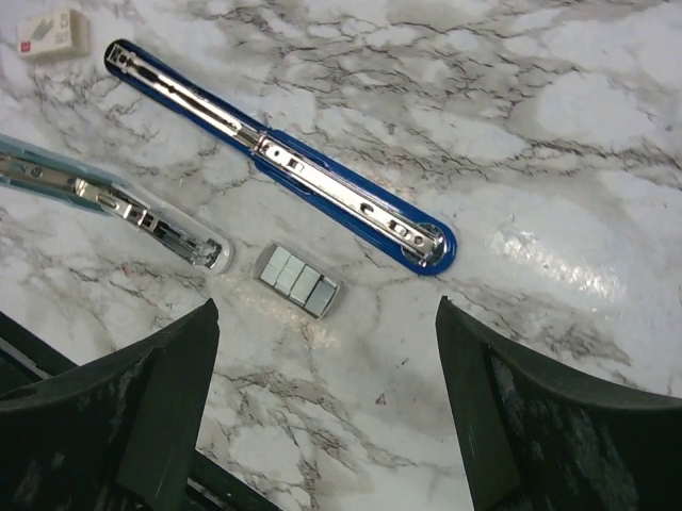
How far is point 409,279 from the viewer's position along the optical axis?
279 mm

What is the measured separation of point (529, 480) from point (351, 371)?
0.22 metres

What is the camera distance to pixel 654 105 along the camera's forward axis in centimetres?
24.6

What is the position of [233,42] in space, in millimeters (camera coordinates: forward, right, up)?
(309, -82, 161)

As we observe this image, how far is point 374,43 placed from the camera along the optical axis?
0.28 metres

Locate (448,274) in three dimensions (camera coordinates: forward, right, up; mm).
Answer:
(273, 68, -11)

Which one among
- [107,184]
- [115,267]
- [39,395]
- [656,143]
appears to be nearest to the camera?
[39,395]

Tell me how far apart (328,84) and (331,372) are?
0.659ft

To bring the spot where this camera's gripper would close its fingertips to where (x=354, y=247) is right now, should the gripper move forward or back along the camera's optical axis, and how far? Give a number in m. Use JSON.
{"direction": "forward", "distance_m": 0.138}

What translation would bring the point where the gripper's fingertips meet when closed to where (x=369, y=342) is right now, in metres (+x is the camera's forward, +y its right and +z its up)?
(0.136, 0.023, -0.038)

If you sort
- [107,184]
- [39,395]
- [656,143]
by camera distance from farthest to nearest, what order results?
[107,184], [656,143], [39,395]

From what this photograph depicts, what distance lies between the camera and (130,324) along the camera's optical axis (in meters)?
0.33

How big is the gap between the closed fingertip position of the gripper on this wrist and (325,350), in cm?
15.0

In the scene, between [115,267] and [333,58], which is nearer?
[333,58]

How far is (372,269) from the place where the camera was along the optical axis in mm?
285

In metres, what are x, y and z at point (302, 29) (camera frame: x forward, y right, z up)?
(0.297, -0.030, 0.163)

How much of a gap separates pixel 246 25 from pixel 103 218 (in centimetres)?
18.8

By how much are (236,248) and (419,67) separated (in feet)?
0.59

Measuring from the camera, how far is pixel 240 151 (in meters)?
0.31

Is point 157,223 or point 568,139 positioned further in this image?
point 157,223

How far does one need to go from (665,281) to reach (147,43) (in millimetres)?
399

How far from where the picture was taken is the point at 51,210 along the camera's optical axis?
0.35 metres

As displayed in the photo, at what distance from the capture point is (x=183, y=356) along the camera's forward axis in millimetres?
115

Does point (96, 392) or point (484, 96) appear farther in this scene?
point (484, 96)

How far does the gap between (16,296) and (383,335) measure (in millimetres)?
316

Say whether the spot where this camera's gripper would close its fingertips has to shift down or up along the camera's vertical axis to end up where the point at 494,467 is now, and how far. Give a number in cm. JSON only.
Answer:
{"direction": "down", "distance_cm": 2.8}

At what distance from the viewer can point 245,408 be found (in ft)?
1.00
